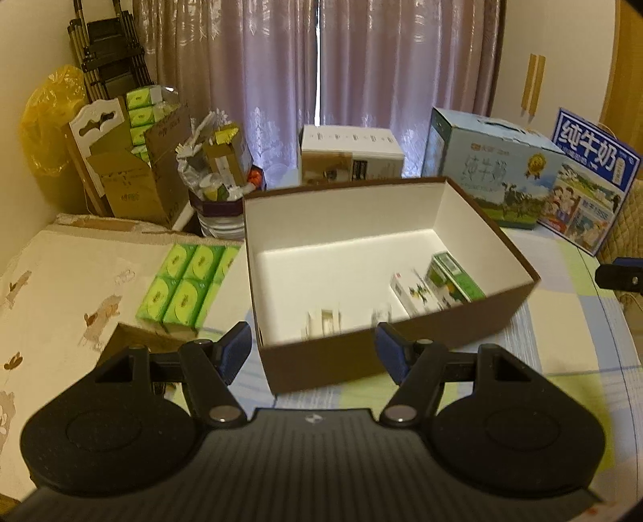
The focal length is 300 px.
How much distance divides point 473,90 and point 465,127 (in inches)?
37.86

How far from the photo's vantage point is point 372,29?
1.04m

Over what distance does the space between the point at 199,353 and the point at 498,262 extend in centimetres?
41.8

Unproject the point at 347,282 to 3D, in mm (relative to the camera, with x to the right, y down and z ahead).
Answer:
(50, 42, 447)

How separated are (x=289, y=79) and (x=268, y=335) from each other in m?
1.34

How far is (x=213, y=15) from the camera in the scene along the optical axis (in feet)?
3.48

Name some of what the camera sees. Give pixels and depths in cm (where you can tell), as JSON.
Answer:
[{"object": "yellow bag", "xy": [48, 128]}, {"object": "white box", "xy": [349, 157], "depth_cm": 48.7}, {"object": "green carton", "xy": [454, 278], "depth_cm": 37.7}]

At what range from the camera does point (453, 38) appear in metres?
0.98

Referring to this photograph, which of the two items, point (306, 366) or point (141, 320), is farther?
point (141, 320)

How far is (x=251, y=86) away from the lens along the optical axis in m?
1.34

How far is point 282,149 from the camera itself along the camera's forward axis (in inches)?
61.72

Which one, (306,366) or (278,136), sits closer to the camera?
(306,366)

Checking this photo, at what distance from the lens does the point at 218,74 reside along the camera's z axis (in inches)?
51.20

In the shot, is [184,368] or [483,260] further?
[483,260]

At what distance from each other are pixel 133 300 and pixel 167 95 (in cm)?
89.4

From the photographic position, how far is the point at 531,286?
29.6cm

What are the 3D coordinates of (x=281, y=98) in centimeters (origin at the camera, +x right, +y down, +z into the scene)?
(-16.8, -80.1, 137.7)

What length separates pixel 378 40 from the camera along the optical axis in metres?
1.09
